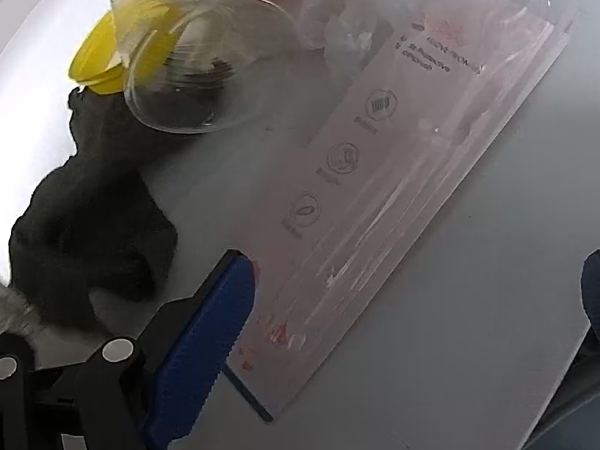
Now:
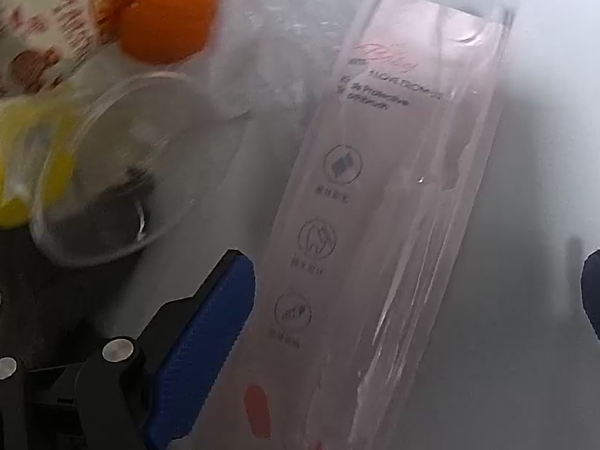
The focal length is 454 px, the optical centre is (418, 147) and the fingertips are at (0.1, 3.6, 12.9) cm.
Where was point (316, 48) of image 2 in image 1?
[390, 10]
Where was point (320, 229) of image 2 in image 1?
[348, 151]
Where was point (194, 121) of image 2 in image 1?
[279, 46]
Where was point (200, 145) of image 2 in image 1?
[279, 68]
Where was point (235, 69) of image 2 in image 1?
[321, 12]
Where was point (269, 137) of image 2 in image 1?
[333, 72]
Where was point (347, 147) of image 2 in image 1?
[388, 92]
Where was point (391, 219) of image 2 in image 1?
[402, 154]
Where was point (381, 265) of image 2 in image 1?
[383, 188]
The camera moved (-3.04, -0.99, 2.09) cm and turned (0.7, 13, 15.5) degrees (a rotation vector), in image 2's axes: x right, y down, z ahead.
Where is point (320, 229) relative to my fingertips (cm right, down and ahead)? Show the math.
Match in image 1: (348, 151)
Lens distortion: small
Corrected for the turn = (348, 151) rotated by (-0.7, -13, -15.5) degrees = (243, 191)
Disparity in x = 243 − 320 = -77 px
Pixels from centre = 243 − 418 = -175 px
Depth = (focal length × move right − pixels from centre × move ahead) / disparity = (454 × (-3.04) − (-175) × 2.09) / (-77) = (-1380.16 − (-365.75)) / (-77) = -1014.41 / (-77) = 13.2 cm
Right of the camera = (x − centre x) × depth / focal length = (320 − 418) × 13.2 / 454 = -2.8 cm
Down from the camera = (y − centre y) × depth / focal length = (229 − 147) × 13.2 / 454 = 2.4 cm
Offset = (right, down, depth) − fingertips = (-2.8, 2.4, 13.2) − (0.1, 3.6, 12.9) = (-2.9, -1.2, 0.3) cm
Between the fingers? maybe
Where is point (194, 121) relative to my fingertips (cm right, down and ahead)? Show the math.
Match in image 1: (279, 46)
Lens distortion: too large to triangulate
Depth by eye ≈ 15.4 cm
Right of the camera ≈ -8.4 cm
Down from the camera ≈ -1.0 cm
Offset = (right, down, depth) − fingertips = (-8.4, -1.0, 15.4) − (0.1, 3.6, 12.9) = (-8.5, -4.6, 2.5) cm
Between the fingers? no
